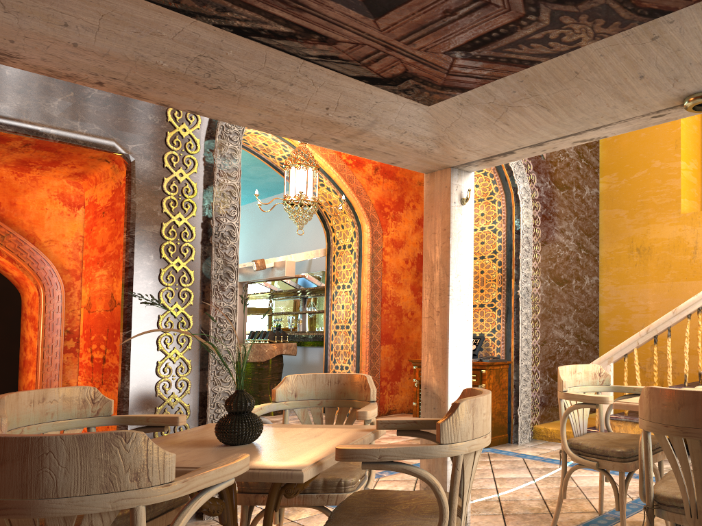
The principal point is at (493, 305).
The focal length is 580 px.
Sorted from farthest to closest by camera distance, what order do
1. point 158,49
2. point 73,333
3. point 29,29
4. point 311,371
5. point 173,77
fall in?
1. point 311,371
2. point 73,333
3. point 173,77
4. point 158,49
5. point 29,29

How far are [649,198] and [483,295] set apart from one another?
2849 millimetres

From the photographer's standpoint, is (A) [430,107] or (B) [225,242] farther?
(B) [225,242]

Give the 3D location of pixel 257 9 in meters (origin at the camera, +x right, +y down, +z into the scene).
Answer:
(-0.83, -1.02, 2.02)

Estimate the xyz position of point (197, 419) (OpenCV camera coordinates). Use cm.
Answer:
(-227, 89, 453)

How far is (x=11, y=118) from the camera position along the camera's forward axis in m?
3.72

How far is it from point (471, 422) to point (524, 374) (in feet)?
16.7

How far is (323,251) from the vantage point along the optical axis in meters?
10.4

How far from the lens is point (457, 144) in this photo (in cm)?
325

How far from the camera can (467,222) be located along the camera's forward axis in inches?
148

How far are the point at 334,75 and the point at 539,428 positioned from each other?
5.85 meters

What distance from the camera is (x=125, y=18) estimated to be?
6.63 ft

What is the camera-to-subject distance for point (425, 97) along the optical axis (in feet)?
9.19

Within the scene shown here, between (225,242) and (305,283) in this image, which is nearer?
(225,242)

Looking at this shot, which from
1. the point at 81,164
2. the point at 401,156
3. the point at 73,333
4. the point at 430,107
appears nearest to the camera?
the point at 430,107

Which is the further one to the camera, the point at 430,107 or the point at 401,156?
the point at 401,156

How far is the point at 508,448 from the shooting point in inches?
279

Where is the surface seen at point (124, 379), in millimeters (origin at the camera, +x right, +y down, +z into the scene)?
(-2613, 536, 4168)

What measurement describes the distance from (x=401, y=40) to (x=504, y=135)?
932mm

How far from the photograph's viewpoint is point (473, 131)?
3.08 meters

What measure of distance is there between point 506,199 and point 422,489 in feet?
15.2

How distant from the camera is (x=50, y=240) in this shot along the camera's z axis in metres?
6.47

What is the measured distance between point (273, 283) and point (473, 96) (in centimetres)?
1091
